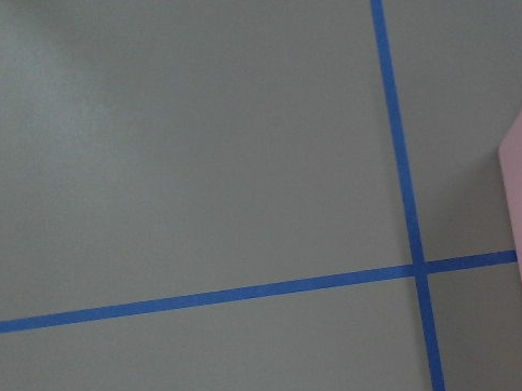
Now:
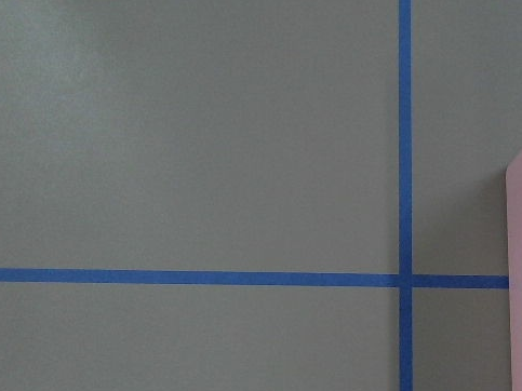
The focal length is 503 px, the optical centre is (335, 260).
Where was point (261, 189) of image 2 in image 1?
[274, 207]
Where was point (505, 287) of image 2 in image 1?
[514, 261]
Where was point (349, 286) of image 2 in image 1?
[369, 283]
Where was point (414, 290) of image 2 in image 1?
[429, 276]
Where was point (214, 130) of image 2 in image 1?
[224, 159]
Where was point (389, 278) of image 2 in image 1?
[404, 268]
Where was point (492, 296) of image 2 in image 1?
[503, 271]
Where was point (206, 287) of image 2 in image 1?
[241, 303]
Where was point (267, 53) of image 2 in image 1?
[260, 80]
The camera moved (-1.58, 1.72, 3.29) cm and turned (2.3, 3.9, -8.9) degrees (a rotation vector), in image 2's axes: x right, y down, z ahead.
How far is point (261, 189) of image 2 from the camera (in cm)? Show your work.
Match in image 1: (274, 207)
Lens distortion: small
With the camera's turn undone = (274, 207) rotated by (-2.3, -3.9, 8.9) degrees = (247, 215)
Parallax in y = 215 - 189 = 26 px
Pixels from centre = 215 - 260 = -45 px
Depth = (focal length × move down - pixels from centre × move ahead) / parallax = (503 × 1.72 - (-45) × 3.29) / 26 = (865.16 - (-148.05)) / 26 = 1013.21 / 26 = 39.0 cm
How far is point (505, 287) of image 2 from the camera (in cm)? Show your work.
Match in image 1: (514, 261)
Lens distortion: small
With the camera's turn undone = (514, 261) rotated by (-2.3, -3.9, 8.9) degrees = (473, 305)
Parallax in x = 473 - 505 = -32 px
Pixels from centre = 473 - 335 = 138 px
Depth = (focal length × move right - pixels from centre × move ahead) / parallax = (503 × (-1.58) - 138 × 3.29) / (-32) = (-794.74 - 454.02) / (-32) = -1248.76 / (-32) = 39.0 cm
